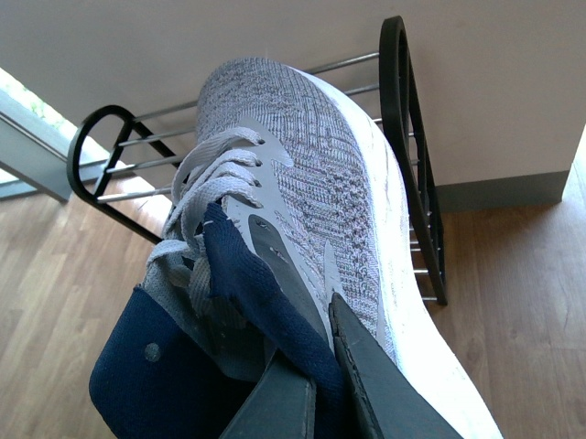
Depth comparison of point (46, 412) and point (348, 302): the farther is point (46, 412).
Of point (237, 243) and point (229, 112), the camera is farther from point (229, 112).
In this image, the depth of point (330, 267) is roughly 12cm.
